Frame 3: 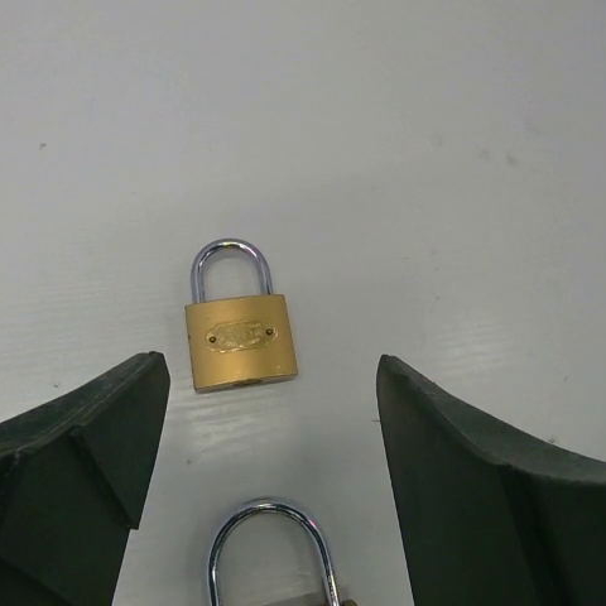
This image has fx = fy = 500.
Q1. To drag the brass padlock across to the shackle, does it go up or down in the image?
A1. up

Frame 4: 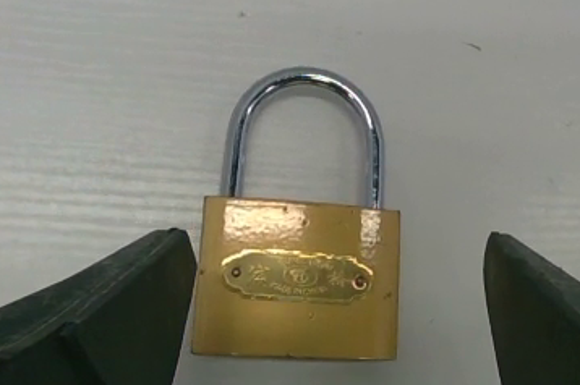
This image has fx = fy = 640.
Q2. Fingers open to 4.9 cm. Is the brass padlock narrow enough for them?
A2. nope

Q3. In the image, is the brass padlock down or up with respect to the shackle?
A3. down

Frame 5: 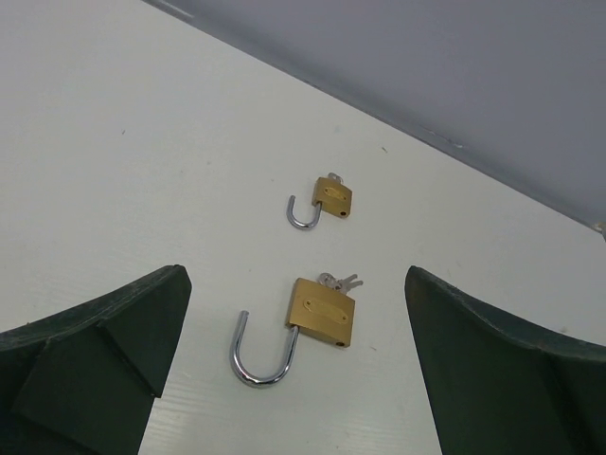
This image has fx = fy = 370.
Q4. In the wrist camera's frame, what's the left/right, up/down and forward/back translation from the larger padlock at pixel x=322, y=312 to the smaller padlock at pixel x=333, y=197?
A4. right by 1.7 cm, then up by 11.9 cm, then forward by 9.4 cm

